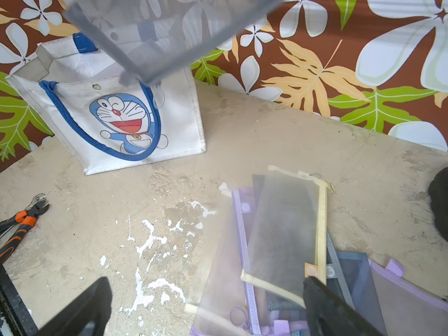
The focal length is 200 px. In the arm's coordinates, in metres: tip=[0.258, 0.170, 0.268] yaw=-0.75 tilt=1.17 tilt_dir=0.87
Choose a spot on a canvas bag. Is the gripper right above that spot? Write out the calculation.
Canvas bag: pixel (187, 122)
Going straight down, the gripper lands at: (226, 334)
Gap right in the picture: about -0.064 m
Gap up in the picture: about 0.350 m
Picture right, in the arm's axes = (cos(yaw), sin(yaw)) = (cos(-0.75), sin(-0.75)) = (0.732, -0.682)
Picture up, in the arm's axes = (-sin(yaw), cos(yaw)) = (0.682, 0.732)
Move = gap right * picture right + gap up * picture up = -0.064 * (0.732, -0.682) + 0.350 * (0.682, 0.732) = (0.192, 0.300) m
Target = tip + move = (0.258, 0.170) + (0.192, 0.300) = (0.450, 0.470) m
Length of the move = sqrt(0.192^2 + 0.300^2) = 0.356 m
Lined up (within 0.02 m)? 0.356 >= 0.02, so no
